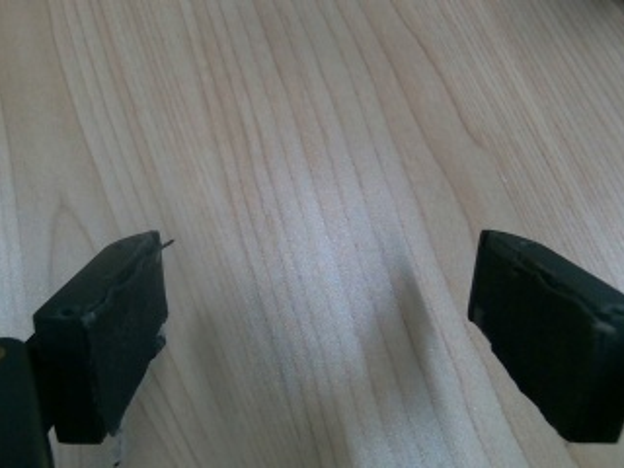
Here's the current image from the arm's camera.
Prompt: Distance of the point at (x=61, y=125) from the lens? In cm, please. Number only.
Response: 12.6

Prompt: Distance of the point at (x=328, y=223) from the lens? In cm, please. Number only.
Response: 13.1

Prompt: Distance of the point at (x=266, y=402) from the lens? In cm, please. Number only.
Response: 11.6

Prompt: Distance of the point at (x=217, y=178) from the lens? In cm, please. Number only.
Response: 13.0

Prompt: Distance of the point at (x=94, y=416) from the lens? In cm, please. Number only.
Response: 6.7

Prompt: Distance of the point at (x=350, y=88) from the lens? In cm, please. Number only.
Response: 14.3

